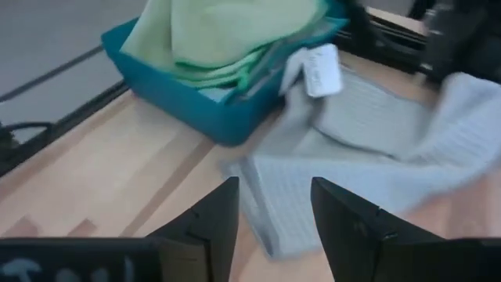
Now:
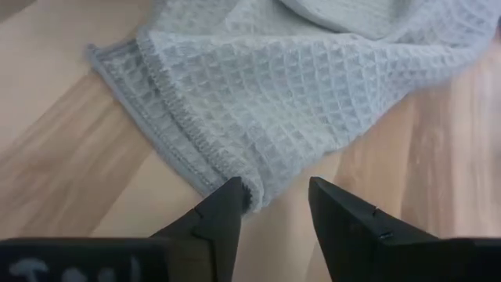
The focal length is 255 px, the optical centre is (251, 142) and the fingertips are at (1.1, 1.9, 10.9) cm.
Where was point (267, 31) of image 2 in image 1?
[320, 153]
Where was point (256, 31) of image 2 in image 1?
[312, 154]
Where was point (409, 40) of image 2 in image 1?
[423, 160]
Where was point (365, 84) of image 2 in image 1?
[386, 191]
